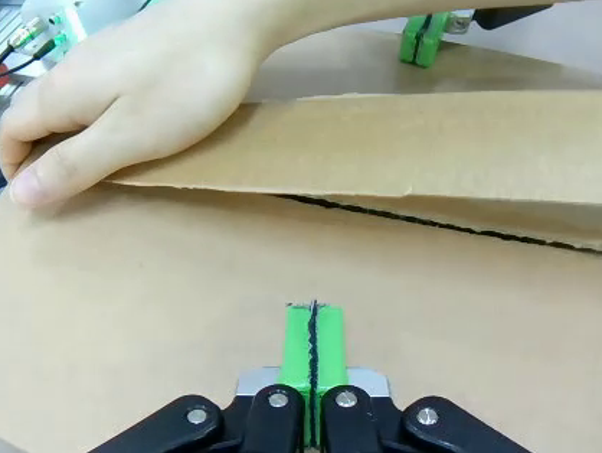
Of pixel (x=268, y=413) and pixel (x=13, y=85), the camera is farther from pixel (x=13, y=85).
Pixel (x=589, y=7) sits forty-eight centimetres from the camera.
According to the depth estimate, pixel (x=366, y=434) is ten centimetres from the camera.
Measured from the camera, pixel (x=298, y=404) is eleven centimetres away.
